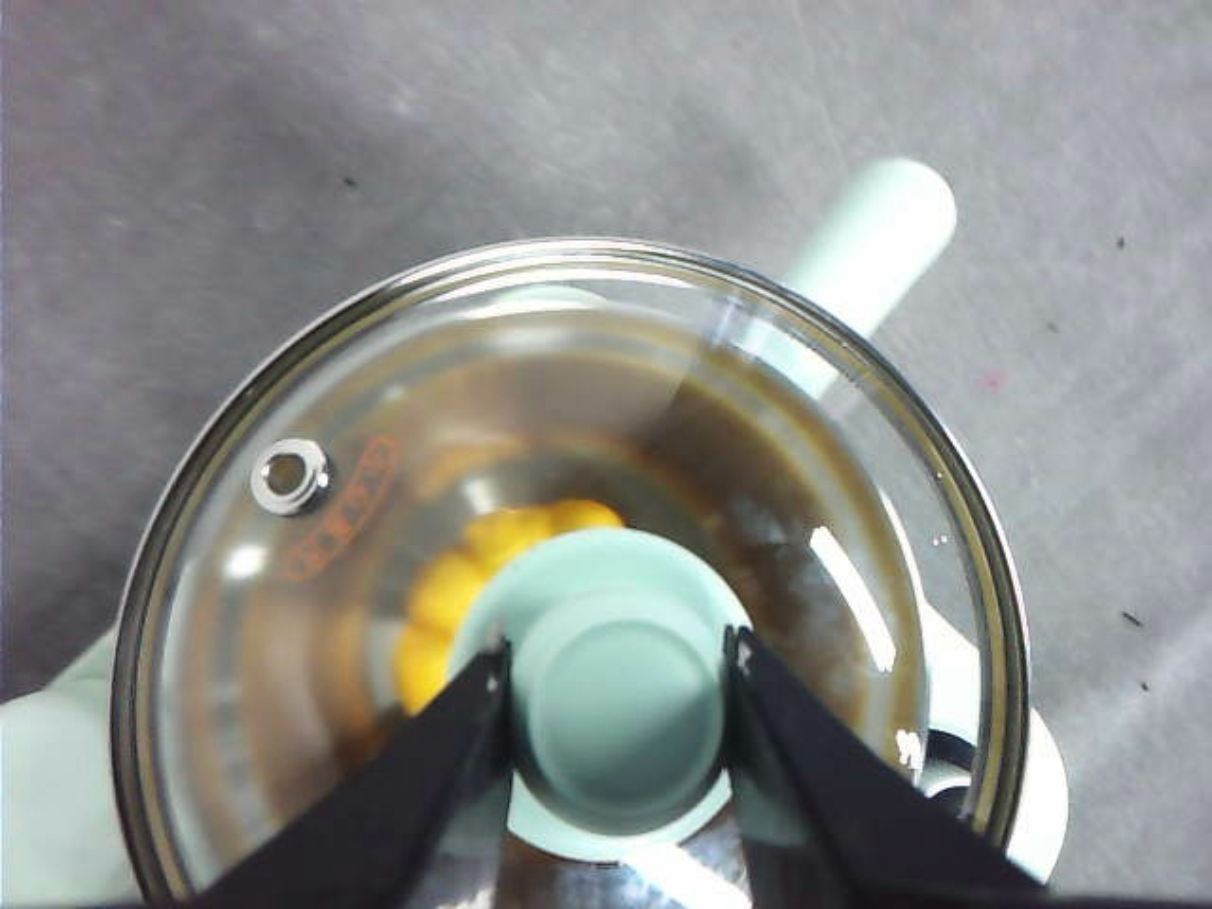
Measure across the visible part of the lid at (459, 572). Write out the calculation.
Physical size ≈ 15.1 cm
Edges: (133, 572), (1010, 572)
Size in pixels = 1010 - 133 = 877 px
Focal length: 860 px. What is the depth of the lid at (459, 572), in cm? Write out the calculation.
Distance = focal length * physical size / size in pixels = 860 * 15.1 / 877 = 14.8 cm
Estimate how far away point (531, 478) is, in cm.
15.7
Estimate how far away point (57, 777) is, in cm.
21.5
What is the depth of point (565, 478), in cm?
15.8
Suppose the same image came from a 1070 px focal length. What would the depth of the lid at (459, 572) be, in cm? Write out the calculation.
Distance = focal length * physical size / size in pixels = 1070 * 15.1 / 877 = 18.4 cm
